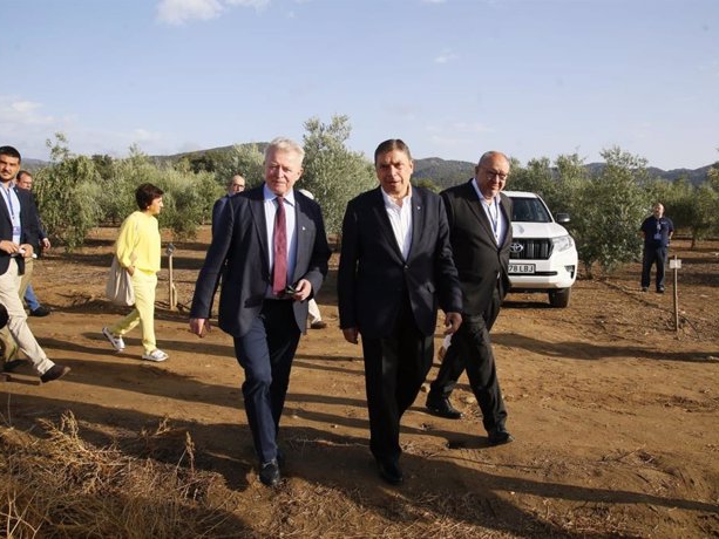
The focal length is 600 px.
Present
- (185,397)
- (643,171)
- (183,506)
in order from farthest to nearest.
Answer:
(643,171) > (185,397) > (183,506)

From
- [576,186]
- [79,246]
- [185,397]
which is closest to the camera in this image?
[185,397]

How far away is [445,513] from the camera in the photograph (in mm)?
3438

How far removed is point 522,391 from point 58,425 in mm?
3993

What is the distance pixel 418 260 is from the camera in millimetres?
3707

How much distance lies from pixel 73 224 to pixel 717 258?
69.9ft

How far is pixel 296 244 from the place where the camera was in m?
3.68

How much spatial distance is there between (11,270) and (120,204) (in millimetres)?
16614

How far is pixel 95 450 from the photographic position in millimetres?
3933

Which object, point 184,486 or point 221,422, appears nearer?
point 184,486

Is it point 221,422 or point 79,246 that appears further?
point 79,246

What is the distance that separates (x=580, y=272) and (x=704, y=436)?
13.1 meters

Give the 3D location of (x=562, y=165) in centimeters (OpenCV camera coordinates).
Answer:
(947, -485, 2798)

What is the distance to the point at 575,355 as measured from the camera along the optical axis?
751 cm

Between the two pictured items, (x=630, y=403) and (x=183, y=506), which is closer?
(x=183, y=506)

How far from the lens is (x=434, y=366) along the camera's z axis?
678 cm

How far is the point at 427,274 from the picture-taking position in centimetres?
376

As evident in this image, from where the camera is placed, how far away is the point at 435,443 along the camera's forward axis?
430cm

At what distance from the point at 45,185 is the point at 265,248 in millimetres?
16587

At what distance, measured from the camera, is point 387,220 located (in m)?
3.66

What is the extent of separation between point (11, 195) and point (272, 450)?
4046 mm

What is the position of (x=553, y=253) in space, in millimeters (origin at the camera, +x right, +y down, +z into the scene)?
(3270, -268, 10128)

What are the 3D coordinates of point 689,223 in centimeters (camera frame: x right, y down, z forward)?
(1488, -209, 2691)
